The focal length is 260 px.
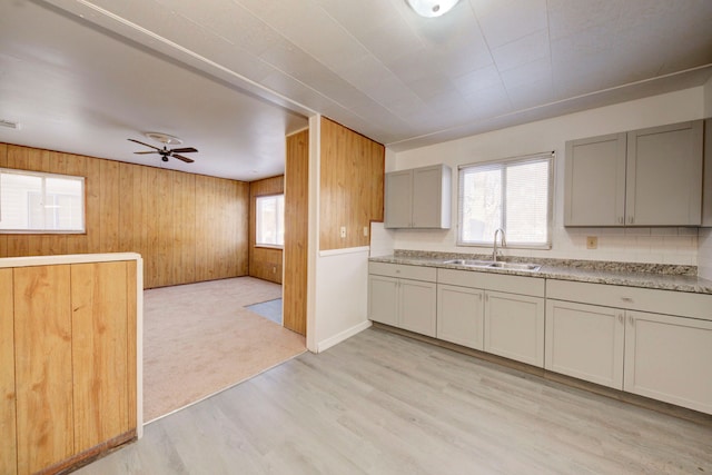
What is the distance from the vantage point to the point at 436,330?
9.51ft

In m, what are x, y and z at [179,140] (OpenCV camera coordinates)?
(-2.63, -1.44, 3.90)

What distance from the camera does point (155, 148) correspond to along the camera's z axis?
4.09 metres

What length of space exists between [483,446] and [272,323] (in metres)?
2.86

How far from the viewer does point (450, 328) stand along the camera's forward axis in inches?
111

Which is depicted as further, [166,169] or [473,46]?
[166,169]

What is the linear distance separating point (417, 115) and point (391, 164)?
45.9 inches

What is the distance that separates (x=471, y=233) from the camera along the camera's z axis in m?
3.40

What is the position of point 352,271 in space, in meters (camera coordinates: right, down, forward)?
(-0.05, 0.43, 3.28)

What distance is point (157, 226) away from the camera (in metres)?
5.69

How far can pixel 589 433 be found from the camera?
67.4 inches

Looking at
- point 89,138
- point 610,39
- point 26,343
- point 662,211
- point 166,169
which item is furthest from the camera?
point 166,169

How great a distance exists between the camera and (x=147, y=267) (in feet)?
18.2

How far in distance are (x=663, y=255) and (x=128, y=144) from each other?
6.76 metres

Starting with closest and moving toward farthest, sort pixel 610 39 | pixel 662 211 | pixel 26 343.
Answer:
1. pixel 26 343
2. pixel 610 39
3. pixel 662 211

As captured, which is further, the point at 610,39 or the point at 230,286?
the point at 230,286

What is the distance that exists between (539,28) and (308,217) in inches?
94.4

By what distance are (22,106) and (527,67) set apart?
16.3 ft

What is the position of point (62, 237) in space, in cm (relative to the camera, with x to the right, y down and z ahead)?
(-520, 0, 464)

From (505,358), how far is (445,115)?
8.31ft

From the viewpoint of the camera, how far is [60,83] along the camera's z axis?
2.38 m

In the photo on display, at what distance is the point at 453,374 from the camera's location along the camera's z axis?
2402mm
